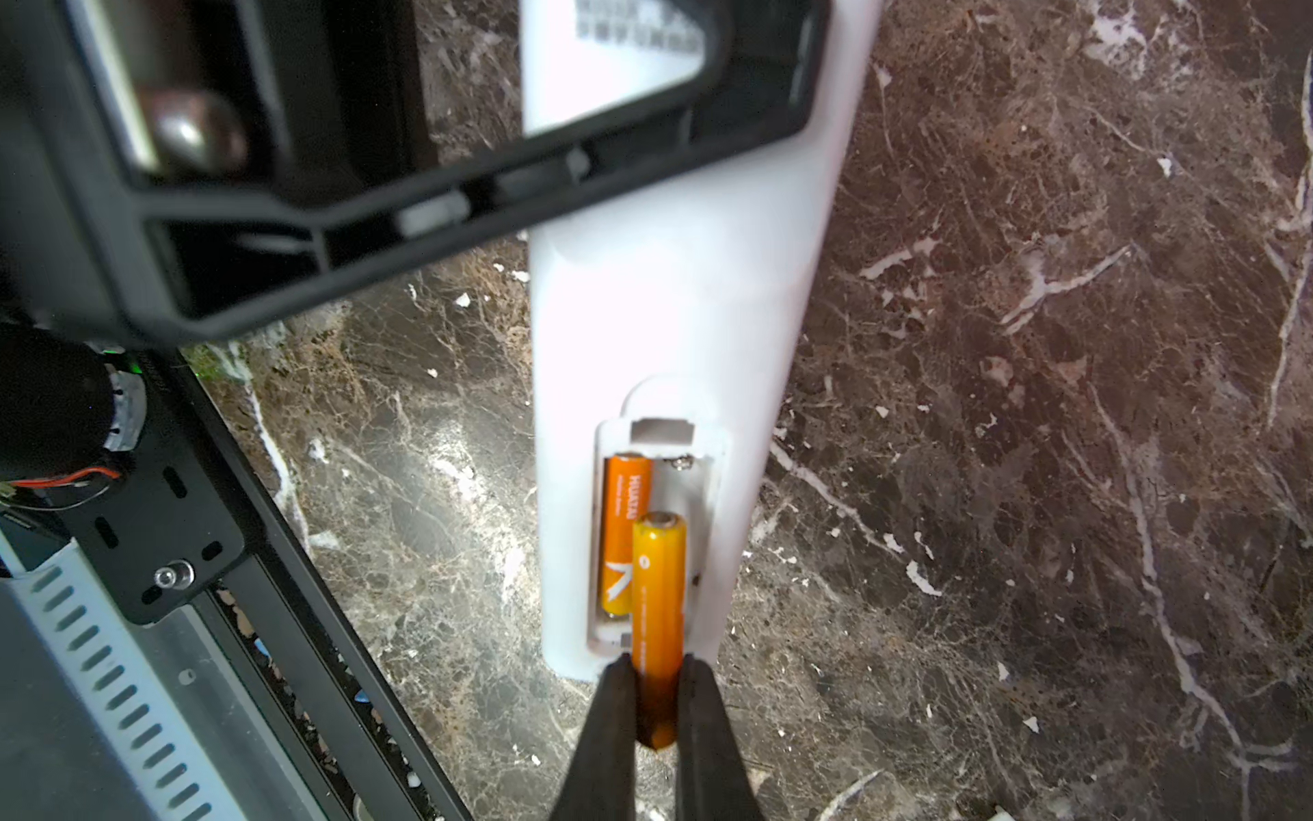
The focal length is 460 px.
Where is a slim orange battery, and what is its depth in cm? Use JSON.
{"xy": [658, 531], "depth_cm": 8.3}
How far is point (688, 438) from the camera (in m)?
0.089
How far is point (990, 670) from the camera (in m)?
0.226
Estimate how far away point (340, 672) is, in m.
0.235
